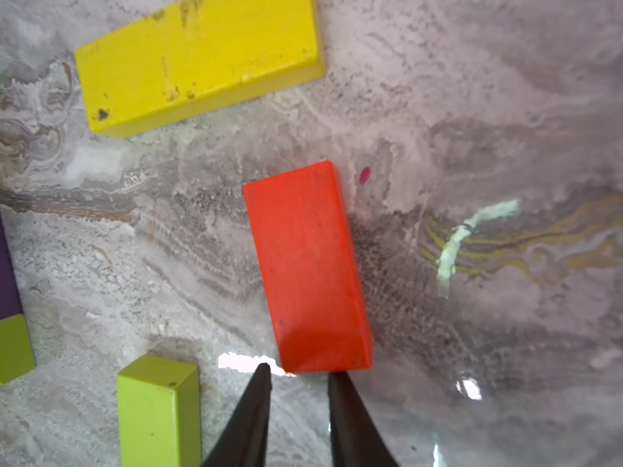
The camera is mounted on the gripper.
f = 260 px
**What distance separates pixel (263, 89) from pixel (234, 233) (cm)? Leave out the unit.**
4.9

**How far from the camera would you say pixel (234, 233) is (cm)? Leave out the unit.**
10.1

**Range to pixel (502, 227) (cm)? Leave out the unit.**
8.2

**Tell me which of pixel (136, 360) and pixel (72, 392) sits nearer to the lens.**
pixel (136, 360)

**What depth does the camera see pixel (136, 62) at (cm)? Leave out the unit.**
8.5

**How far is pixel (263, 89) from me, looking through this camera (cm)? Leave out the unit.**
8.6

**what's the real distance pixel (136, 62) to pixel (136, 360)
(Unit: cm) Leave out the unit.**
11.2

